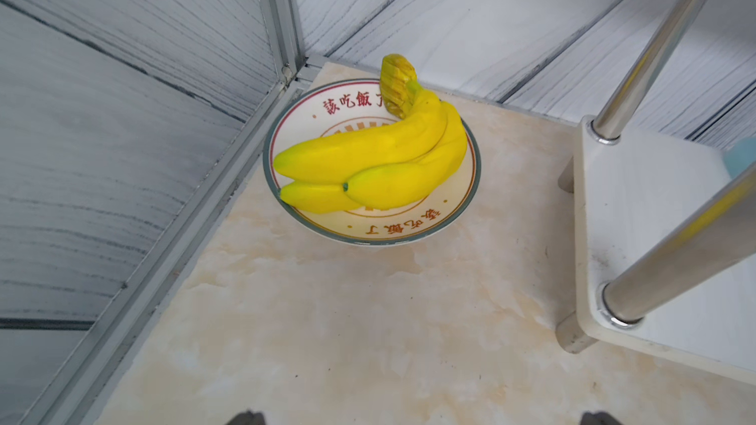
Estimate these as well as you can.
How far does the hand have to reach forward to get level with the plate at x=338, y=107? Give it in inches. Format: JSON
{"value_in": 11.9}
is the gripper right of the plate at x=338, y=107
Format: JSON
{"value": true}
